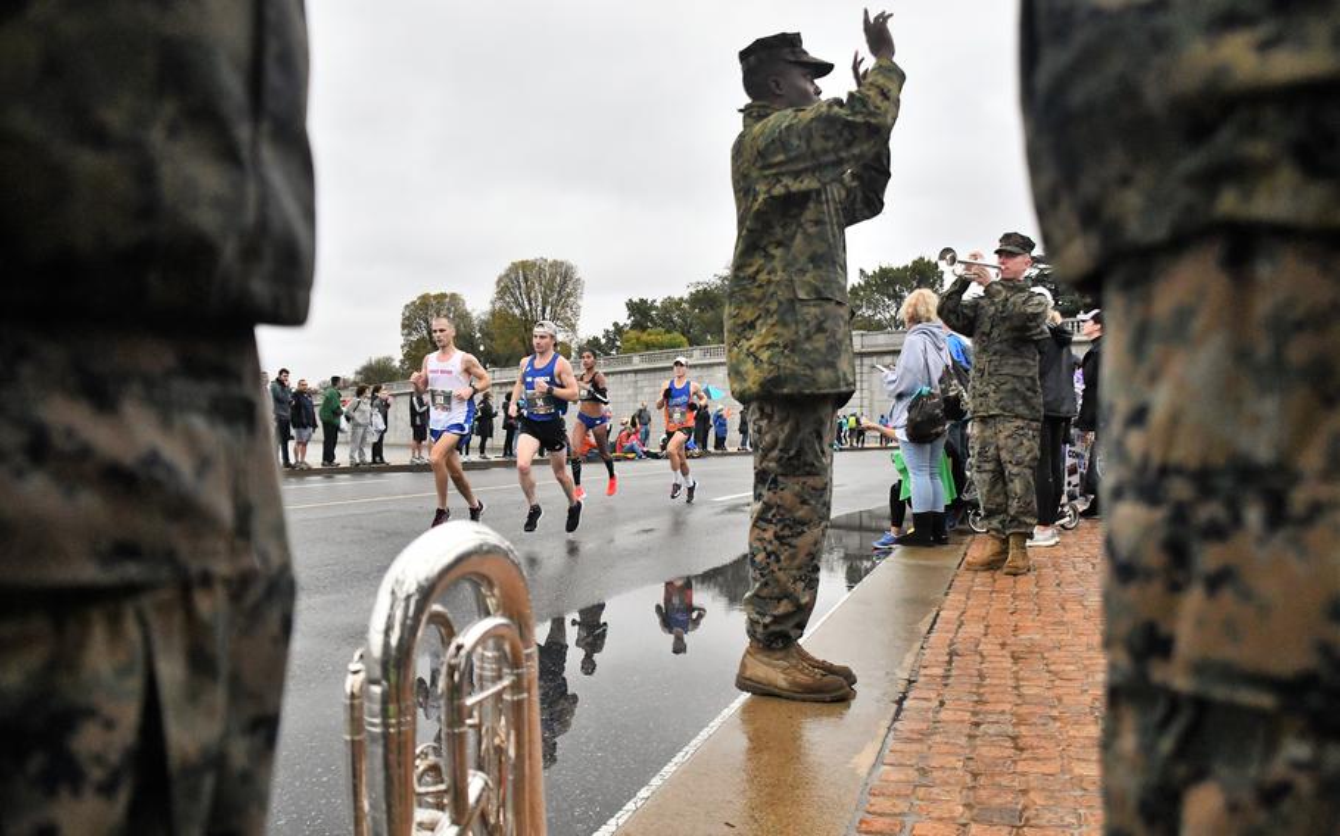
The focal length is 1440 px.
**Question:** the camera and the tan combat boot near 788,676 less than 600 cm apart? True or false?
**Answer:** True

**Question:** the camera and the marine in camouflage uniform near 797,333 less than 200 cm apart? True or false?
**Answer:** False

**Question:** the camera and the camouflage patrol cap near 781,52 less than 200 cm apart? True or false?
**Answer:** False

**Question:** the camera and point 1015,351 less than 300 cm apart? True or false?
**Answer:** False

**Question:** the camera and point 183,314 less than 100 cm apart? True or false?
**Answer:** False

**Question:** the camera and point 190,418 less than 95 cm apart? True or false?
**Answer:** False

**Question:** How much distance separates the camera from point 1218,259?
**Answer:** The depth is 208 cm.

